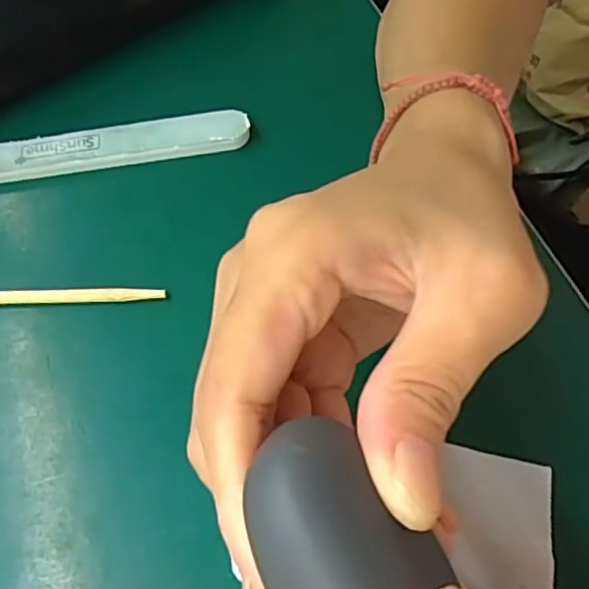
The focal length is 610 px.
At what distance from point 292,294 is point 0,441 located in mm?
143

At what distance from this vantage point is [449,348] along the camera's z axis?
138 millimetres

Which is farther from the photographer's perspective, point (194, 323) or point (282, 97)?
point (282, 97)

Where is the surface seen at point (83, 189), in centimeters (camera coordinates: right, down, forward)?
(-9.8, -4.9, 27.4)

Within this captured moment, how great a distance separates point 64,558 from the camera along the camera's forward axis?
0.645 feet

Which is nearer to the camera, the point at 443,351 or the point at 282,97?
the point at 443,351

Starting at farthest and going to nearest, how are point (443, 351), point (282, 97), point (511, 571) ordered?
point (282, 97), point (511, 571), point (443, 351)

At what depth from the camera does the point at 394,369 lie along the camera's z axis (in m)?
0.139

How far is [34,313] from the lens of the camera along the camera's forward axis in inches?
9.42

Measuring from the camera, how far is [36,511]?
0.666 ft

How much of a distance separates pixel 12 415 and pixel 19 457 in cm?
1.7

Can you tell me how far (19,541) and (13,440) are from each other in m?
0.036

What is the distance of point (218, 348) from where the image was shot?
0.135 metres

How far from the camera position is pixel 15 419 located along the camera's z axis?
219mm

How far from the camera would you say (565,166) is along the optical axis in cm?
99.2

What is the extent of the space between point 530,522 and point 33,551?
0.160m

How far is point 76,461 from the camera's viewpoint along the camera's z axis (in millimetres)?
212

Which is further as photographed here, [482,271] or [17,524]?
[17,524]

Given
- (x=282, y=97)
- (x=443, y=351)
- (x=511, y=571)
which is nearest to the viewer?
(x=443, y=351)

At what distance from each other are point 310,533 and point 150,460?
4.40 inches

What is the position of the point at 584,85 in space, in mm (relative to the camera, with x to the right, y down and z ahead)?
(425, -311, 950)

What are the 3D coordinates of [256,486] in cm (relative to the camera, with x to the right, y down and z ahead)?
(-0.8, 3.7, 12.0)

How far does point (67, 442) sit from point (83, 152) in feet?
0.435
